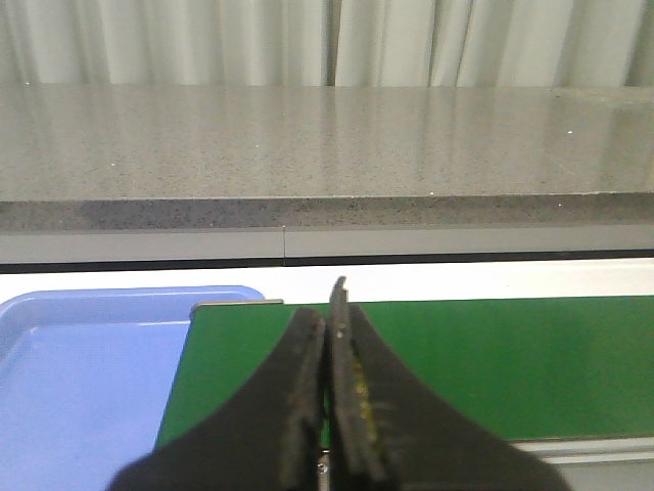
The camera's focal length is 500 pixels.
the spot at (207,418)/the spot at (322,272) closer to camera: the spot at (207,418)
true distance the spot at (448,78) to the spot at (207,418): 119 centimeters
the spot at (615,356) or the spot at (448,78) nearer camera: the spot at (615,356)
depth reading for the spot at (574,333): 40 centimeters
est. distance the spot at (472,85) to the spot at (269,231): 78 centimeters
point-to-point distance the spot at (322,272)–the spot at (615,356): 32 centimeters
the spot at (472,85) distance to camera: 117 centimeters
